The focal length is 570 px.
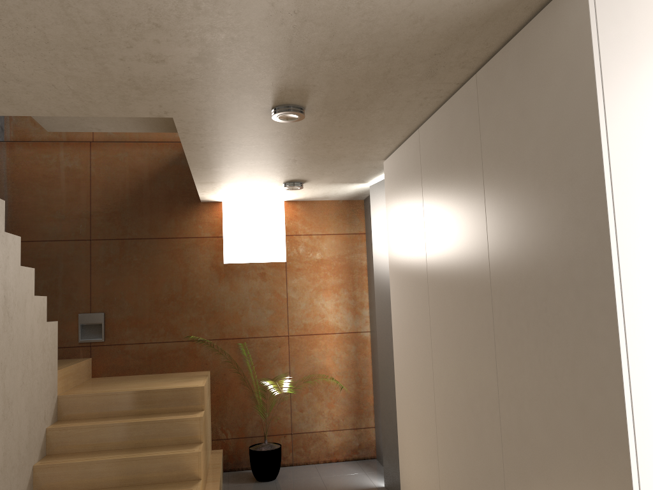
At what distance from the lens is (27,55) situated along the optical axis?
219cm

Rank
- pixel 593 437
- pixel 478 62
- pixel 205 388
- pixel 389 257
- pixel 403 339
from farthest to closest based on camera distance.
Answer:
pixel 205 388
pixel 389 257
pixel 403 339
pixel 478 62
pixel 593 437

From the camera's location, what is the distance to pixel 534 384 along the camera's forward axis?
2088 millimetres

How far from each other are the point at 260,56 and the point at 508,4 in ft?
3.14

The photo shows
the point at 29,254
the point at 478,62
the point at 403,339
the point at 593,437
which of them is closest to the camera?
the point at 593,437

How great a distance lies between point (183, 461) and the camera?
375 centimetres

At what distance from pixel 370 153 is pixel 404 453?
6.64 ft

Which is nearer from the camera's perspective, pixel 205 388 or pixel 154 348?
pixel 205 388

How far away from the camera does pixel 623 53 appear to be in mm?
1716

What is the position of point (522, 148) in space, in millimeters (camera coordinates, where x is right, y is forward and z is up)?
(738, 2128, 363)

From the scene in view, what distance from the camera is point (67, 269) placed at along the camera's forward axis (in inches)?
204

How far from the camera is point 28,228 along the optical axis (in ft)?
16.9

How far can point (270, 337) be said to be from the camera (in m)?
5.41

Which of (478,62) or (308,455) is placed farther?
(308,455)

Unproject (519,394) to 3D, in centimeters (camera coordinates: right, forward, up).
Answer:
(75, 220, -58)

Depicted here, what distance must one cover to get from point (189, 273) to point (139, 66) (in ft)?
10.6

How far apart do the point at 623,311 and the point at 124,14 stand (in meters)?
1.84

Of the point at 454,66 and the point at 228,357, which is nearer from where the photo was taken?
the point at 454,66

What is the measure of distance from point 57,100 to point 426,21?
5.73ft

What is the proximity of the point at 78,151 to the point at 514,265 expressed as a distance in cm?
445

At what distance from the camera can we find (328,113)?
301cm

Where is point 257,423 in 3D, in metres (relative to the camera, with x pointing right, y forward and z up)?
(-0.65, 5.31, -1.68)

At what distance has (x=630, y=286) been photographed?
1640 mm
